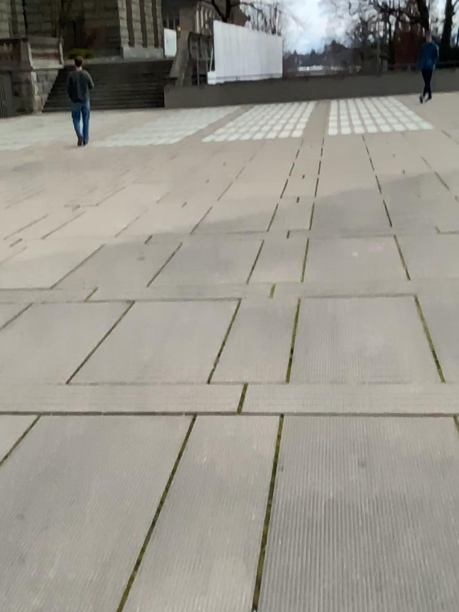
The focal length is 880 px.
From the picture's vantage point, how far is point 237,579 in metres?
2.65

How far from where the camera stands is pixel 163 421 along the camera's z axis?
392 cm

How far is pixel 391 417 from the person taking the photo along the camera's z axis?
12.6ft

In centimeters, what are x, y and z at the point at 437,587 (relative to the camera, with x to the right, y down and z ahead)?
(62, 84, 259)

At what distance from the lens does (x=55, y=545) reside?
2.88m

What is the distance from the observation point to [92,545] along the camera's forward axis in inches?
113

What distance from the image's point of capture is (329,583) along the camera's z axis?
262cm

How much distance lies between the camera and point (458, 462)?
11.2 feet

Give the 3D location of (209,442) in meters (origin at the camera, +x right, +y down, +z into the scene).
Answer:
(-0.09, 0.57, 3.67)

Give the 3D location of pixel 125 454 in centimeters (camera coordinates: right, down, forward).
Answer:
(-43, 61, 359)

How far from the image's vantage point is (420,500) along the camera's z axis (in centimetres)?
312

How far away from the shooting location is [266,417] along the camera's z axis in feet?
12.8
